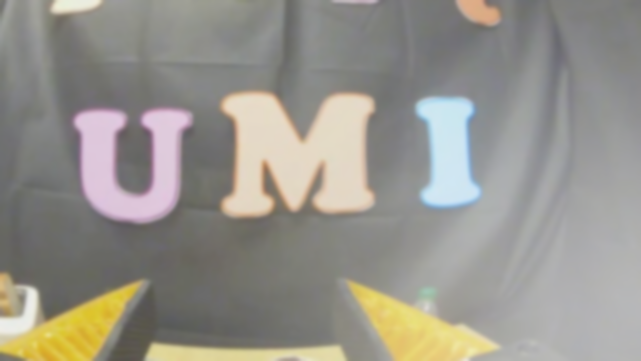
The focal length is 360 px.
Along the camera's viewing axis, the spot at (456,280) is 81.1 centimetres out.
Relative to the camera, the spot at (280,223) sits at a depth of 78.9 centimetres.
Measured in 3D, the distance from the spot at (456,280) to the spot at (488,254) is 10.6 centimetres.
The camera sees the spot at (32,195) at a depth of 67.5 centimetres.
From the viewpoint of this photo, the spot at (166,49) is 74.6 centimetres away.
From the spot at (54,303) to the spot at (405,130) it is 100.6 centimetres.
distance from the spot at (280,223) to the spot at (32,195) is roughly 61.1 centimetres
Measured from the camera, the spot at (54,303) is 68.8 centimetres away.
